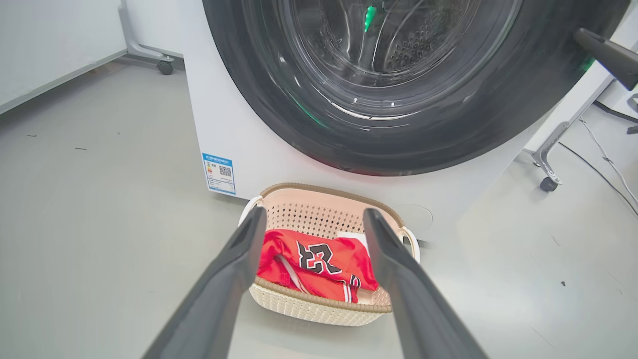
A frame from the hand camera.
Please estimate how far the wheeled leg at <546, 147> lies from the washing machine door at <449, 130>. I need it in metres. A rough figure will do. 0.95 m.
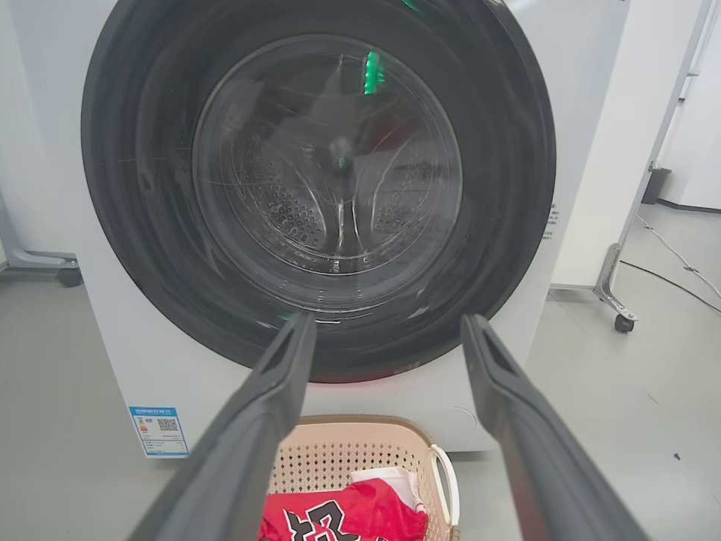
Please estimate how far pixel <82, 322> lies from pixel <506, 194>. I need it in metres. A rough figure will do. 1.04 m.
